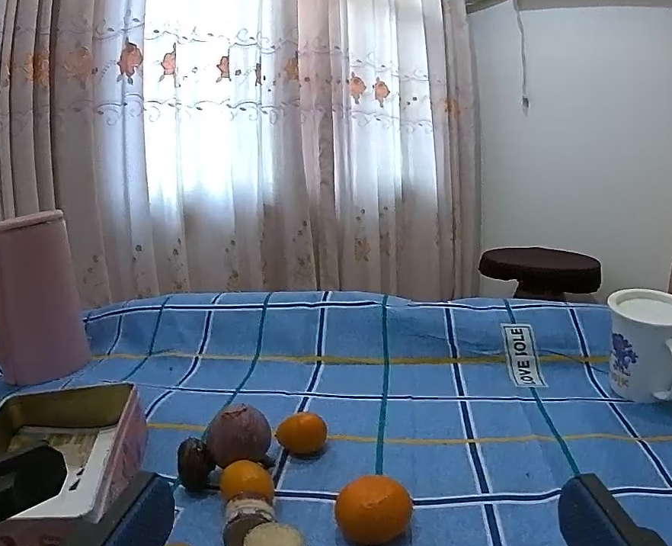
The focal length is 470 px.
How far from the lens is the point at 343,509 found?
254mm

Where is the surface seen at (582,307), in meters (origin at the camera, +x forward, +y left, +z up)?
(0.518, -0.302, -0.035)

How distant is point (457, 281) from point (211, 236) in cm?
152.2

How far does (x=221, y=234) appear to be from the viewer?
1.48 meters

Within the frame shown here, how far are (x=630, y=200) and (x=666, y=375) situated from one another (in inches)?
86.24

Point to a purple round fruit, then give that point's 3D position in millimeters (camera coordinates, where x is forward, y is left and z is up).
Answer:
[239,435], at (310, 69, -112)

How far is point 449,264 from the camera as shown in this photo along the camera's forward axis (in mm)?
2460

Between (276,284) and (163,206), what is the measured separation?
532 millimetres

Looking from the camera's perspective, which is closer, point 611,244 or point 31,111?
point 31,111

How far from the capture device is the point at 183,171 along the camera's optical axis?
54.20 inches

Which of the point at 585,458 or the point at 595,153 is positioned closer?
the point at 585,458

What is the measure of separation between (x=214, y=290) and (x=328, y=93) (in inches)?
33.77

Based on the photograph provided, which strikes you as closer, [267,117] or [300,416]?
[300,416]

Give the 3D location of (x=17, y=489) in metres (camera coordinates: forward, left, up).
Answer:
(0.104, 0.097, -0.059)

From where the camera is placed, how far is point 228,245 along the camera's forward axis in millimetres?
1488

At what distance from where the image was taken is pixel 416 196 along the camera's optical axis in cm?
227.0

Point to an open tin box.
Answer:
(70, 457)

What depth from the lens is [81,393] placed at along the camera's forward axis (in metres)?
0.40

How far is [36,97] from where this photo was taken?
3.159 ft
